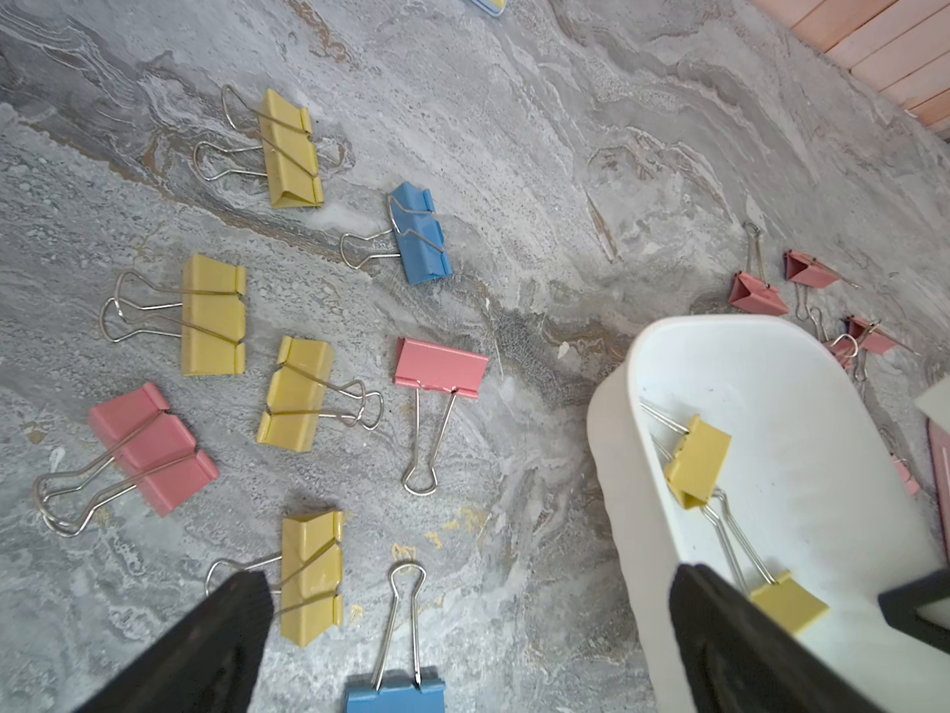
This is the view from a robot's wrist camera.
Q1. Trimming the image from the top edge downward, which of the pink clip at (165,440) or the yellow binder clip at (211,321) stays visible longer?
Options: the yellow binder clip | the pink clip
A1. the pink clip

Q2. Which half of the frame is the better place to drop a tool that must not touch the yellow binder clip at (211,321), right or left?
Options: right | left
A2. right

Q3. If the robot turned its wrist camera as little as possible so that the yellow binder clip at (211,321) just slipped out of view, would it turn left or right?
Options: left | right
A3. right

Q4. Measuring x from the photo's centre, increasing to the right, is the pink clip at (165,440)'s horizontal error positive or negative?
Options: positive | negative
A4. negative

